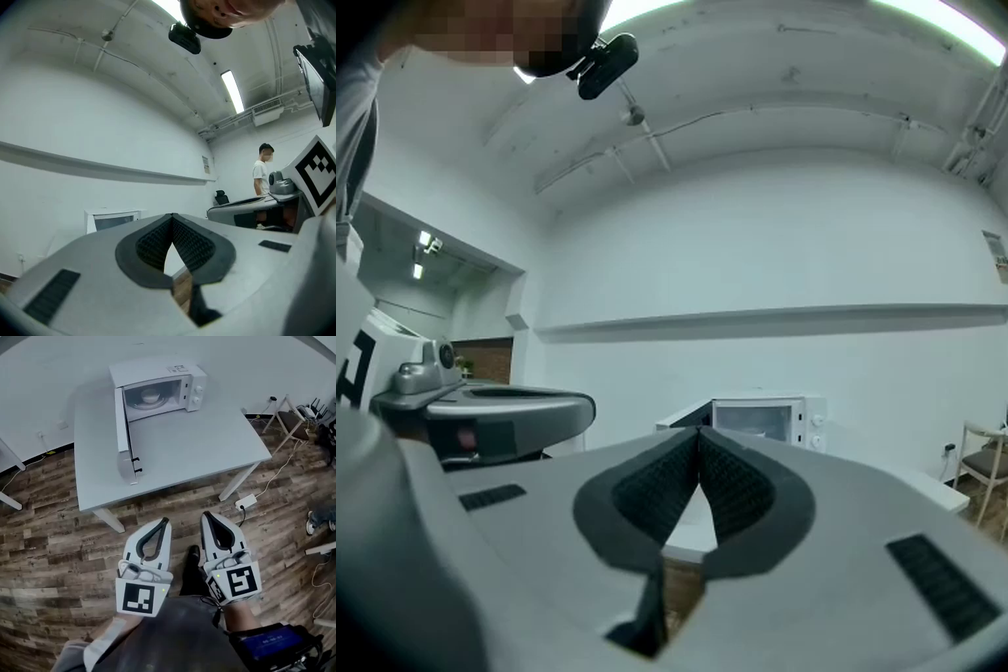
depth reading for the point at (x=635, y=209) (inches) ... 64
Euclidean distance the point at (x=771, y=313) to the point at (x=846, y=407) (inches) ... 30
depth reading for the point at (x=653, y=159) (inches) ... 59
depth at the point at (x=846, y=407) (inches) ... 35
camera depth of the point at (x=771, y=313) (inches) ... 44
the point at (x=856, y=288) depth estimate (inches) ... 33
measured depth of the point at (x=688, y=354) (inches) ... 53
